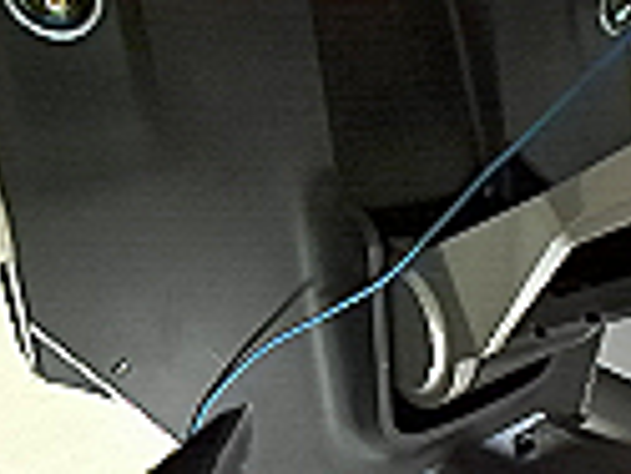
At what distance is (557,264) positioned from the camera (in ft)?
0.808

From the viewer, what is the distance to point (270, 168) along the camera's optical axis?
0.333 metres

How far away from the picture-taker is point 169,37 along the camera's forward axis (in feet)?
1.009

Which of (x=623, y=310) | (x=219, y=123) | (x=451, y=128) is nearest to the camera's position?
(x=623, y=310)

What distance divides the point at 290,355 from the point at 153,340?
0.096 metres

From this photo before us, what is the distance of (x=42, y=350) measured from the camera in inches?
11.45

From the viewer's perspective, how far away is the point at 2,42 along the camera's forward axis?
0.882 ft

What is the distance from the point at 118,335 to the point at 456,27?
41.2cm

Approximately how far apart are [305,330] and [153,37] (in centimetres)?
22.8

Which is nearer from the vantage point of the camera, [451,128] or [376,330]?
[376,330]

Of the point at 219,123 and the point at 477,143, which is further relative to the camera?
the point at 477,143

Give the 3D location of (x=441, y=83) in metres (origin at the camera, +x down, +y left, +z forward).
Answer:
(-0.149, -0.122, 0.442)

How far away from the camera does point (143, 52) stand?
0.990 ft

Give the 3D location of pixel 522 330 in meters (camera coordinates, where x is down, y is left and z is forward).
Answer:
(0.059, -0.130, 0.287)

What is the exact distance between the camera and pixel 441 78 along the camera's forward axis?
44.3cm

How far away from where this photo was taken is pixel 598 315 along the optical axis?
249 mm

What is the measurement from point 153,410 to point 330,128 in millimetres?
253

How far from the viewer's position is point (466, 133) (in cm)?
44.9

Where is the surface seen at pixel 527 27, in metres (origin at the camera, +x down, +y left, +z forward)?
(-0.206, -0.209, 0.449)

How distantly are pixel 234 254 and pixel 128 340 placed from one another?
0.090m

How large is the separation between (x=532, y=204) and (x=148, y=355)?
25.8cm

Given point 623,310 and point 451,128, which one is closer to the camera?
point 623,310

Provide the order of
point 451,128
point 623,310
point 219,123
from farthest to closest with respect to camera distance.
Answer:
point 451,128
point 219,123
point 623,310
